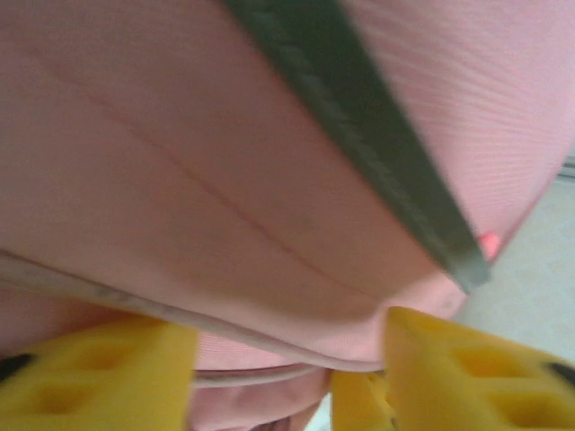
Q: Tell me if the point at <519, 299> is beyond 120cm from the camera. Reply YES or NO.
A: NO.
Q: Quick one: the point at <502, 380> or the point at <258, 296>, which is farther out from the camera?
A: The point at <258, 296>.
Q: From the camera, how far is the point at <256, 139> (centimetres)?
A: 6.6cm.
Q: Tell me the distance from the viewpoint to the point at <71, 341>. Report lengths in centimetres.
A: 7.0cm.
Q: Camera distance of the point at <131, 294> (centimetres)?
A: 7.3cm.
